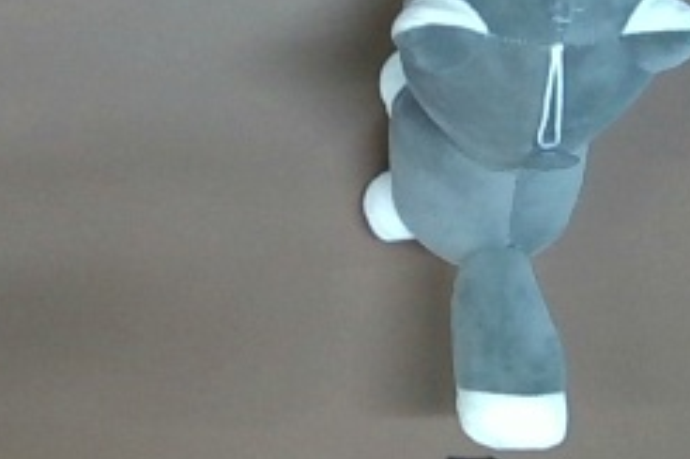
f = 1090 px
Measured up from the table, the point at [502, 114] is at 13.4 centimeters.
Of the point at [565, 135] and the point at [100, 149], the point at [100, 149] is lower.
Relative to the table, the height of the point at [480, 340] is 10.4 centimeters.
